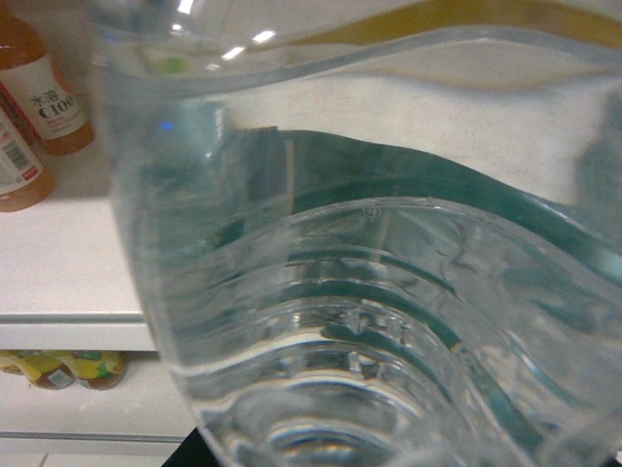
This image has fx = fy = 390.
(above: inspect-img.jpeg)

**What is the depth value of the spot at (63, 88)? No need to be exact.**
44 cm

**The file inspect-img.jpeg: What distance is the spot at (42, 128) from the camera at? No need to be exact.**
44 cm

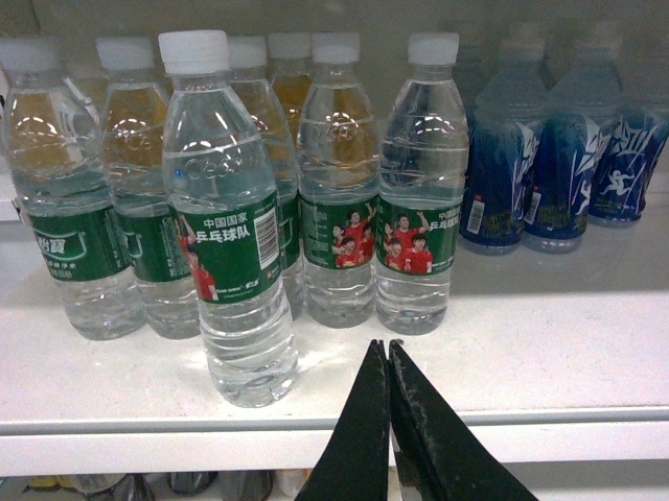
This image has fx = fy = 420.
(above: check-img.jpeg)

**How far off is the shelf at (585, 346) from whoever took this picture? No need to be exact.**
34 cm

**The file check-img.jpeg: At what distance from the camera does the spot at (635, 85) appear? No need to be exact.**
44 cm

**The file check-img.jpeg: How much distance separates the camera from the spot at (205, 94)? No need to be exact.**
20 cm

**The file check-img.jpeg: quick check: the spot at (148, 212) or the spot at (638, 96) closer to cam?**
The spot at (148, 212)

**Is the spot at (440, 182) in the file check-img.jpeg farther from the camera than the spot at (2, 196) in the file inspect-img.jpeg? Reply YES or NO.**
NO

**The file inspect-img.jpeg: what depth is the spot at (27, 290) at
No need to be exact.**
33 cm

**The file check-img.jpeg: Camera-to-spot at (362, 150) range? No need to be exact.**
29 cm

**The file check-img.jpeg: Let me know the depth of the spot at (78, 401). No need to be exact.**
30 cm

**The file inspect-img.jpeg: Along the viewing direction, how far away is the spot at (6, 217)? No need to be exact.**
40 cm

